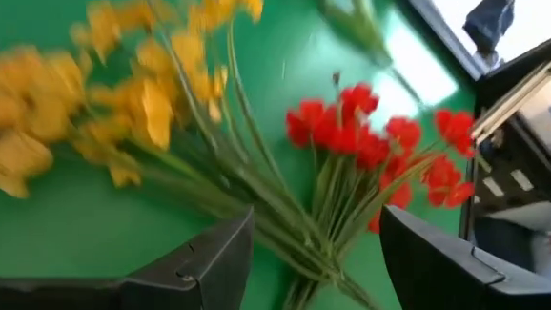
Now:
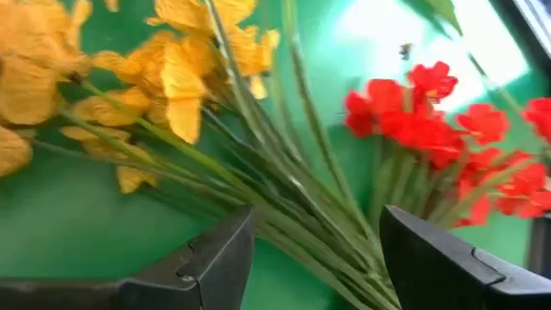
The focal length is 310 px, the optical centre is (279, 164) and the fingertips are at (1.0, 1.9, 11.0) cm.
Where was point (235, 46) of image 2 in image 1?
[194, 81]
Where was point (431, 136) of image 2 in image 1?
[358, 142]
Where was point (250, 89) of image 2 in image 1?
[206, 110]
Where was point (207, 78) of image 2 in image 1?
[174, 104]
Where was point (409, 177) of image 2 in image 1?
[341, 175]
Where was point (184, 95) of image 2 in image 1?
[158, 116]
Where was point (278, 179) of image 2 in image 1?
[228, 174]
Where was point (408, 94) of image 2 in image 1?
[339, 111]
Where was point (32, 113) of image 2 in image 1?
[53, 132]
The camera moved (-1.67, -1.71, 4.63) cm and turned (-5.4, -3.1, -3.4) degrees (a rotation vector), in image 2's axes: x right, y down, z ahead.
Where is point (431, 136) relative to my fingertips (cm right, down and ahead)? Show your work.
In image 1: (358, 142)
Lens distortion: small
With the camera's turn undone = (358, 142) rotated by (5.4, 3.1, 3.4) degrees = (379, 117)
Parallax in x = 379 - 431 = -52 px
Pixels from centre = 379 - 279 = 100 px
Depth = (focal length * move right - pixels from centre * move ahead) / parallax = (310 * (-1.67) - 100 * 4.63) / (-52) = (-517.7 - 463) / (-52) = -980.7 / (-52) = 18.9 cm
Right of the camera = (x - centre x) * depth / focal length = (431 - 279) * 18.9 / 310 = 9.3 cm
Down from the camera = (y - centre y) * depth / focal length = (136 - 164) * 18.9 / 310 = -1.7 cm
From the fingertips = (right, down, depth) - fingertips = (9.3, -1.7, 18.9) - (1.0, 1.9, 11.0) = (8.3, -3.6, 7.9) cm
Between the fingers? no
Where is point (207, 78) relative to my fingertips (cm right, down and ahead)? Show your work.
In image 1: (174, 104)
Lens distortion: small, but there's too little parallax to triangulate reliably
Depth: about 12.7 cm
Right of the camera = (x - centre x) * depth / focal length = (207 - 279) * 12.7 / 310 = -2.9 cm
Down from the camera = (y - centre y) * depth / focal length = (78 - 164) * 12.7 / 310 = -3.5 cm
From the fingertips = (right, down, depth) - fingertips = (-2.9, -3.5, 12.7) - (1.0, 1.9, 11.0) = (-3.9, -5.4, 1.7) cm
Between the fingers? no
